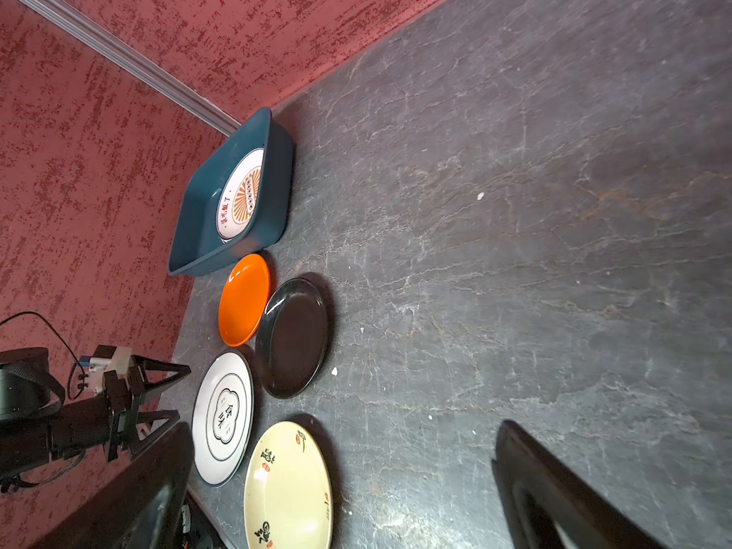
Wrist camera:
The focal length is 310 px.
Question: Has the spot at (524, 529) got more than 3 cm of space between it and the camera? Reply YES or NO.
Answer: YES

Question: Tell me the distance from the camera to the spot at (158, 156). Give it in centimeters.
Answer: 68.5

Question: How far from the camera would you say the spot at (174, 477) is in centimeters?
Answer: 8.5

Question: Is the spot at (218, 271) more remote from the camera than the spot at (289, 280)? Reply YES or NO.
Answer: YES

Question: From the camera's point of view, which is nearer: the spot at (144, 33) or the spot at (547, 282)?
Answer: spot at (547, 282)

Question: Now find how far the spot at (174, 477) is from the spot at (144, 33). Give it in centimeters.
Answer: 80.9

